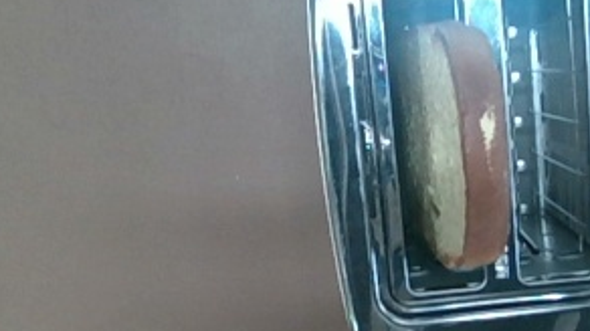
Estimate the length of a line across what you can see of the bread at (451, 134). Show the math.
Actual span ~ 10.1 cm
Endpoints: (439, 22), (467, 267)
Span in pixels = sqrt((467 - 439)**2 + (267 - 22)**2) = 247 px
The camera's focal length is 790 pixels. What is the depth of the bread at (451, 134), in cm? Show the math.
Depth = focal length * actual span / span in pixels = 790 * 10.1 / 247 = 32.3 cm
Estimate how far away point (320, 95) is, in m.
0.356
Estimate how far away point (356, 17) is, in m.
0.344
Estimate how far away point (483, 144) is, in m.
0.299
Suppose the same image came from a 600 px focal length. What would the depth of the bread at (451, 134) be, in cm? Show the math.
Depth = focal length * actual span / span in pixels = 600 * 10.1 / 247 = 24.5 cm
